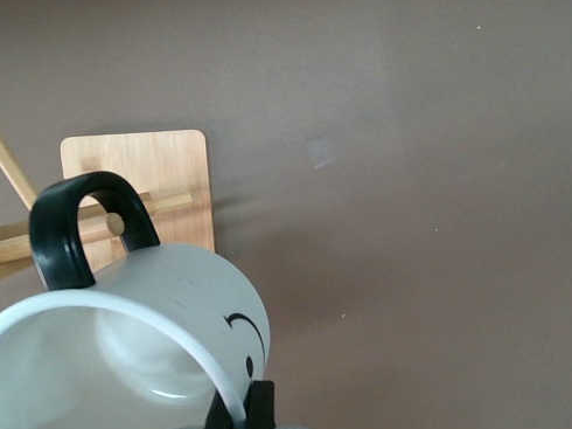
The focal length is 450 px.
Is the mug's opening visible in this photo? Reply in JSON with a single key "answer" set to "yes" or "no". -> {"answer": "yes"}
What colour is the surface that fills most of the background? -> The surface is a brownish grey.
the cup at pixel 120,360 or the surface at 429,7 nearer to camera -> cup at pixel 120,360
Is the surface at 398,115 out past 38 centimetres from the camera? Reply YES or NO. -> YES
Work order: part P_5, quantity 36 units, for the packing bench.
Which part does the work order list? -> part P_5
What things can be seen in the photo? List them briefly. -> a mug, a wooden stand with pegs, black gripper tips
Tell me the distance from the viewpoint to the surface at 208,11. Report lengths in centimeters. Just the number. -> 49.3
